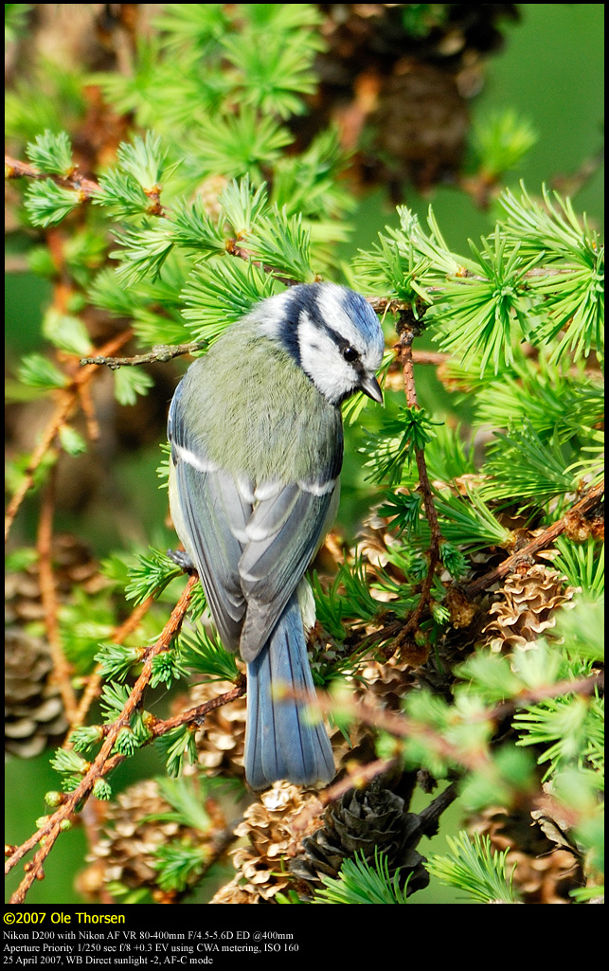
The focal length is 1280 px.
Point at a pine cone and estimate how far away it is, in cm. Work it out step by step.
Pixel: (365, 837)
Edges: (291, 860), (420, 829)
Size in pixels = √((420 - 291)² + (860 - 829)²) = 133 px
Real size ≈ 2.7 cm
Depth = focal length · real size / size in pixels = 1280 · 2.7 / 133 = 26.0 cm
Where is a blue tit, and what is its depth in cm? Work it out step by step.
Pixel: (269, 497)
Edges: (258, 788), (284, 292)
Size in pixels = √((284 - 258)² + (788 - 292)²) = 497 px
Real size ≈ 12.3 cm
Depth = focal length · real size / size in pixels = 1280 · 12.3 / 497 = 31.7 cm
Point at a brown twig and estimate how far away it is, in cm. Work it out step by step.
Pixel: (422, 487)
Edges: (405, 312), (414, 632)
Size in pixels = √((414 - 405)² + (632 - 312)²) = 320 px
Real size ≈ 6.4 cm
Depth = focal length · real size / size in pixels = 1280 · 6.4 / 320 = 25.6 cm
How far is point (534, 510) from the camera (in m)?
0.281
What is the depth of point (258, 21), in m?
0.367
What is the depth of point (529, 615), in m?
0.250
